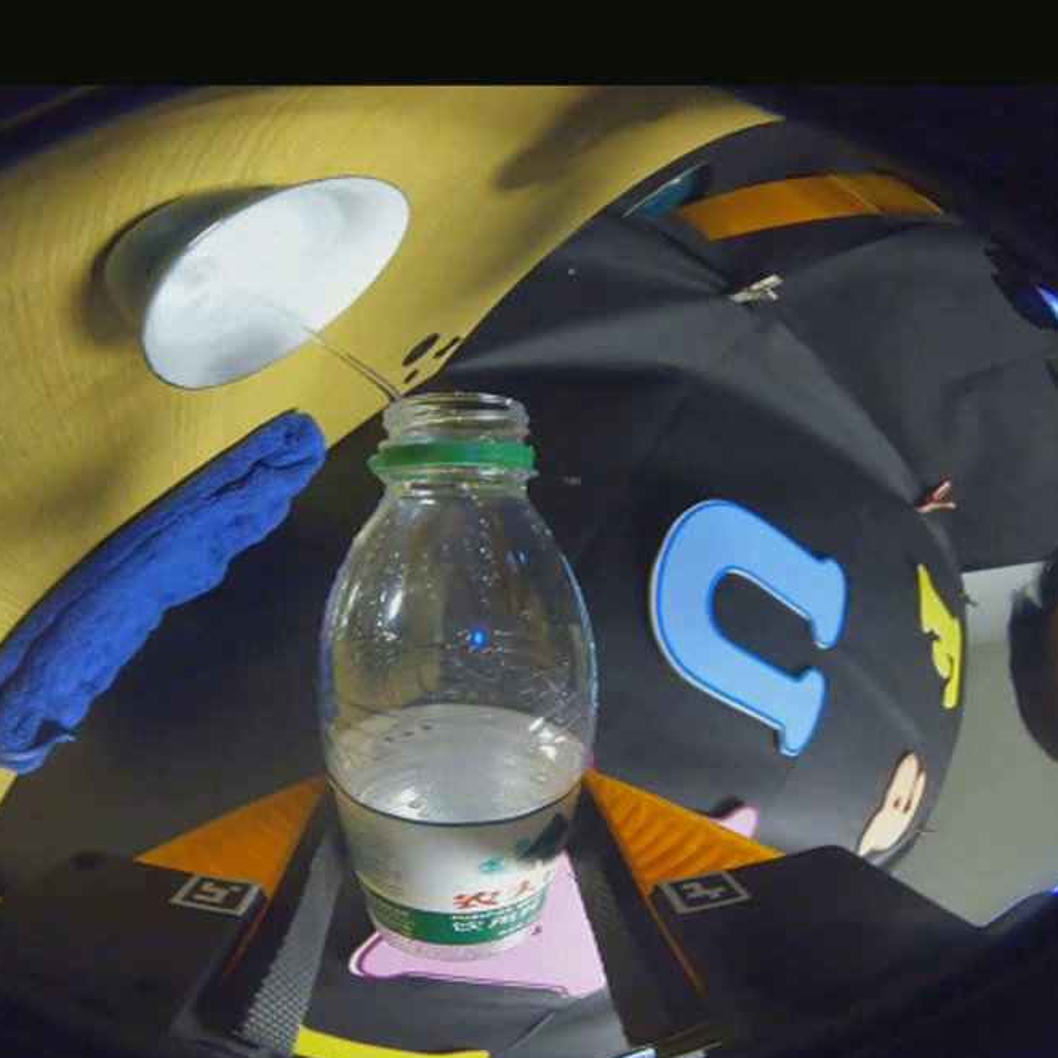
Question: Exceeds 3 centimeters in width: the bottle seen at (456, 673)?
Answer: Yep

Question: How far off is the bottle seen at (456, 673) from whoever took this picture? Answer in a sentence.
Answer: The camera is separated from the bottle seen at (456, 673) by 101 millimeters.

